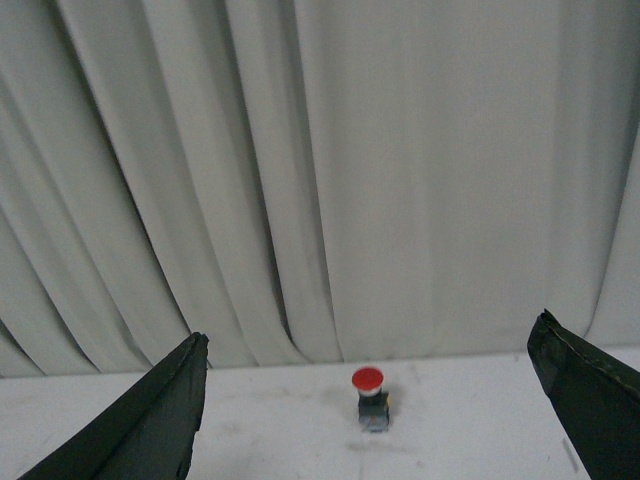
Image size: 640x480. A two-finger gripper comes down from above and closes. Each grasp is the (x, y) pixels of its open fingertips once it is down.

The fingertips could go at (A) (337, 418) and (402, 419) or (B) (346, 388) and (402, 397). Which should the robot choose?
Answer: B

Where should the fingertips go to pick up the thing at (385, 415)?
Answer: [[347, 396], [397, 398]]

